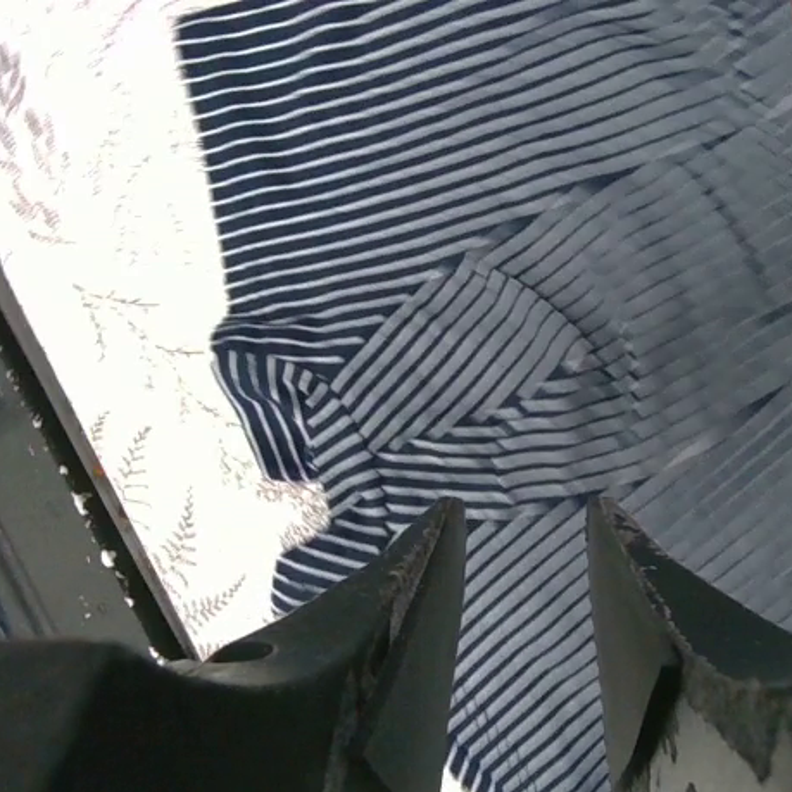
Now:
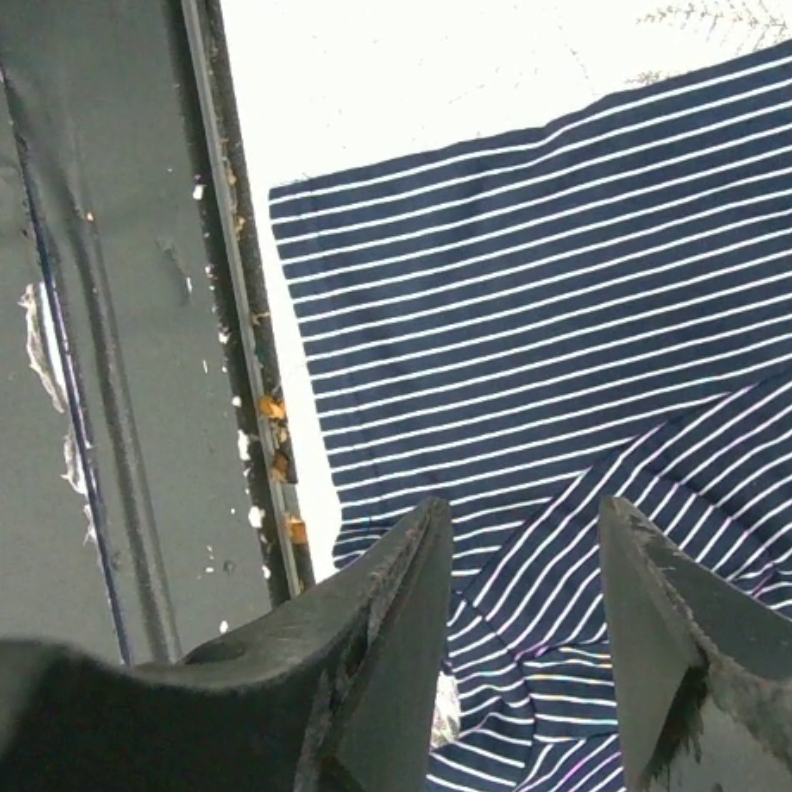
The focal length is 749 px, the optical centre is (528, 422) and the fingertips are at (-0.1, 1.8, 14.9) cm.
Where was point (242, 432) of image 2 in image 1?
[74, 493]
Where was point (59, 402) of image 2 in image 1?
out of view
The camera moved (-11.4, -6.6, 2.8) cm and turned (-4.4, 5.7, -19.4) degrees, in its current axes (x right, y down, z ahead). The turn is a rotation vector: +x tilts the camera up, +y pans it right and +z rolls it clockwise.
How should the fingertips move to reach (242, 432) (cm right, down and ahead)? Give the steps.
Match in image 1: (74, 493)
Lens distortion: small
With the camera's turn undone = (74, 493) rotated by (4.4, -5.7, 19.4) degrees = (-23, 260)
Parallax in x = -23 - 242 = -265 px
Pixels from centre = -23 - 528 = -551 px
Depth = (focal length * move right - pixels from centre * move ahead) / parallax = (749 * (-11.4) - (-551) * 2.8) / (-265) = (-8538.6 - (-1542.8)) / (-265) = -6995.8 / (-265) = 26.4 cm
Right of the camera = (x - centre x) * depth / focal length = (242 - 528) * 26.4 / 749 = -10.1 cm
Down from the camera = (y - centre y) * depth / focal length = (432 - 422) * 26.4 / 749 = 0.4 cm
Offset = (right, down, depth) - fingertips = (-10.1, 0.4, 26.4) - (-0.1, 1.8, 14.9) = (-10.0, -1.4, 11.5) cm
Is that point where the fingertips would close? no
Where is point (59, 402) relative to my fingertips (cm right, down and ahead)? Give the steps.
Match in image 1: out of view, so can't triangulate
Depth ≈ 26.3 cm
Right of the camera ≈ -16.7 cm
Down from the camera ≈ -0.7 cm
Offset = (right, down, depth) - fingertips = (-16.7, -0.7, 26.3) - (-0.1, 1.8, 14.9) = (-16.6, -2.5, 11.4) cm
Is that point where the fingertips would close? no
